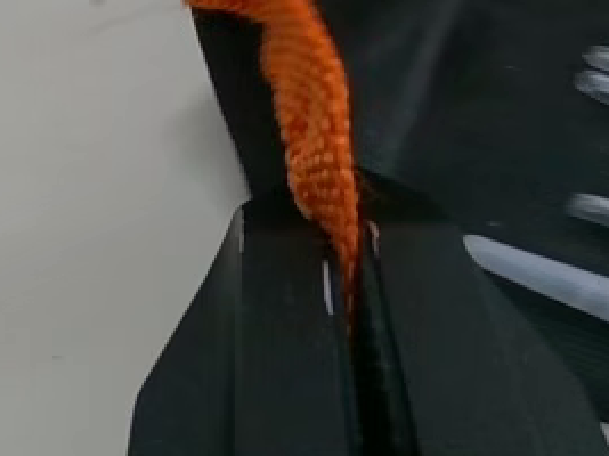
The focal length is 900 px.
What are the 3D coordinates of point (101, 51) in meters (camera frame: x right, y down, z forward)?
(-0.031, -0.027, 0.135)

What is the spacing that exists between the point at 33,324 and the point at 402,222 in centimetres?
5.3

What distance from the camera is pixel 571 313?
120 mm

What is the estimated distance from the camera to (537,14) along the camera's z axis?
14.9cm

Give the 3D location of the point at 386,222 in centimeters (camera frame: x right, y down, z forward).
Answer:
(0.7, -0.1, 7.8)

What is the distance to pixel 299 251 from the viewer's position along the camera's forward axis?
0.07 metres

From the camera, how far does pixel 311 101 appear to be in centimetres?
8.4

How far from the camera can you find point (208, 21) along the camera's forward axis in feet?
0.34

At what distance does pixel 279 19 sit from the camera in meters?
0.09

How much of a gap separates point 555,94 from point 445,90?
0.057 ft

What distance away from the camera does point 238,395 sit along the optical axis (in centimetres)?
6.4

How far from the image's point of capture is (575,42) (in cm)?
14.7

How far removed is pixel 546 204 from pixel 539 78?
2.3 centimetres

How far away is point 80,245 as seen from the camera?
0.378 feet

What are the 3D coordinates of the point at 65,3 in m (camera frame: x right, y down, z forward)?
(-0.039, -0.037, 0.141)
